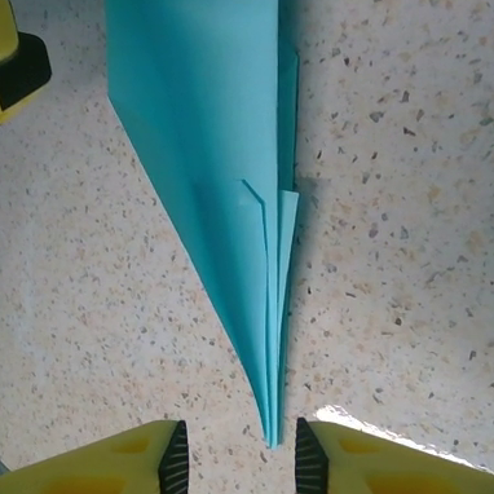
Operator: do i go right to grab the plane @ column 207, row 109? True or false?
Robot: false
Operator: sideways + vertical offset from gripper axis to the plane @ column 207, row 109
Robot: 1.2 cm to the left, then 3.9 cm up
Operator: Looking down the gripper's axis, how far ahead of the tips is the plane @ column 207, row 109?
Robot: 12.0 cm
